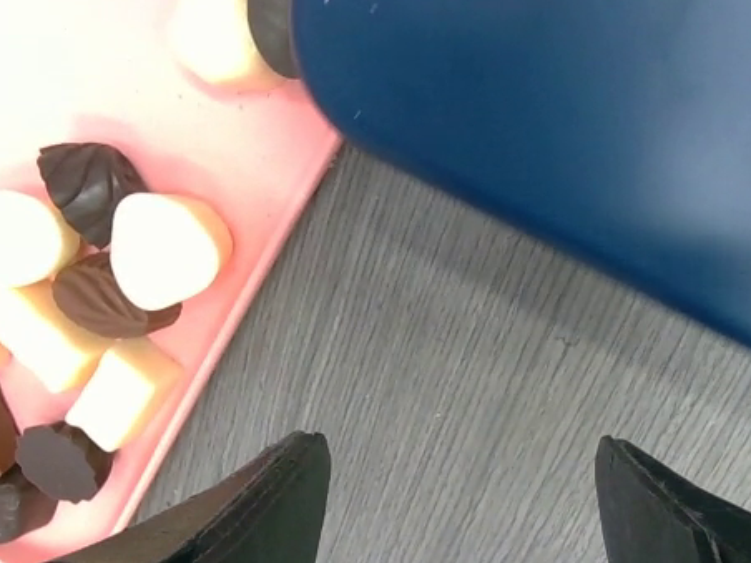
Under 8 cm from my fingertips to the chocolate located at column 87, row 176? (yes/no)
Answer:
no
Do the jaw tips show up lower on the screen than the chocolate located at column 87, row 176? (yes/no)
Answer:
yes
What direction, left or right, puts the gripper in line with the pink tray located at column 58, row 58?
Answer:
left
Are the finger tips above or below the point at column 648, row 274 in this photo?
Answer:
below
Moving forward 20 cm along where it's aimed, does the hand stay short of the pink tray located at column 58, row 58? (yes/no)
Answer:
no
